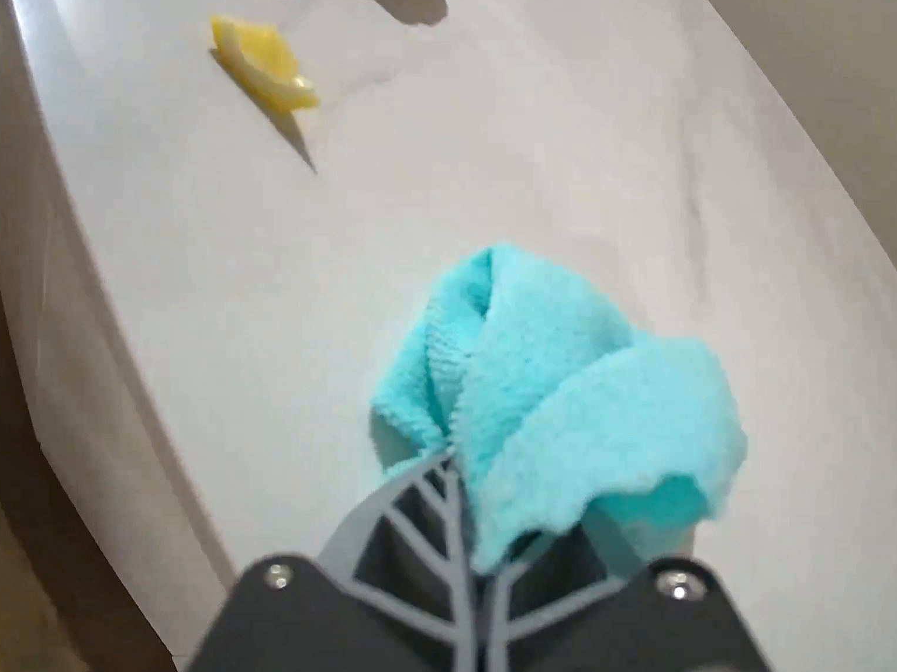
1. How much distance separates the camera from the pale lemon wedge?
roughly 14.5 cm
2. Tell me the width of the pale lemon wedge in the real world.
roughly 1.7 cm
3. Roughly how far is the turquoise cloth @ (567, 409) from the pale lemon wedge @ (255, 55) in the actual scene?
roughly 12.5 cm
